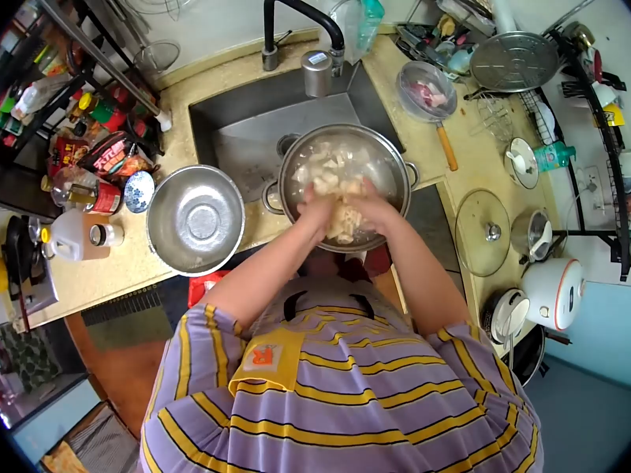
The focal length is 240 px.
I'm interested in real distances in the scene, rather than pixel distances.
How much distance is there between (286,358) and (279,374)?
0.03 meters

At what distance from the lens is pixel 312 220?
43.4 centimetres

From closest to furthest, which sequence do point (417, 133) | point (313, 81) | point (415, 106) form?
point (313, 81) < point (415, 106) < point (417, 133)

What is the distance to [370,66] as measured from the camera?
615 mm

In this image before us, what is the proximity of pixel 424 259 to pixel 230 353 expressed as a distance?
0.32m

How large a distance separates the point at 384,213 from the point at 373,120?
474mm

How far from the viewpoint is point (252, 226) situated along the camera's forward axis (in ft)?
1.95

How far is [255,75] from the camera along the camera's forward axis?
22.63 inches

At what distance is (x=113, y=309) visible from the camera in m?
1.27

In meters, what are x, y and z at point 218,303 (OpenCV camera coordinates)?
(-0.141, 0.097, 0.325)

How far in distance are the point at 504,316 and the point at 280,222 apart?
718 mm

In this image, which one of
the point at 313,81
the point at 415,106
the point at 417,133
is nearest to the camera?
the point at 313,81

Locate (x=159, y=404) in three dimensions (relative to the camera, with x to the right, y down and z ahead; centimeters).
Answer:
(-15.9, 17.2, 16.4)

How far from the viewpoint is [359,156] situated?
0.58 m

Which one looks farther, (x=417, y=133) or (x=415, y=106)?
(x=417, y=133)

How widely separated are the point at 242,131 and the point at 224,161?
0.12 meters

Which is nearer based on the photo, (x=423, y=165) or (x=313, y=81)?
(x=313, y=81)

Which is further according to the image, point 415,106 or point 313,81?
point 415,106

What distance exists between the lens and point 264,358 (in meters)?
0.23

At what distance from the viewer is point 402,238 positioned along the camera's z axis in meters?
0.41

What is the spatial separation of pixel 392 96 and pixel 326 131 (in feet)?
0.91

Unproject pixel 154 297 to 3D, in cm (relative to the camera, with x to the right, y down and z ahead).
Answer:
(-107.3, 41.7, 132.6)

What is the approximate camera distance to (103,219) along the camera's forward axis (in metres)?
0.55
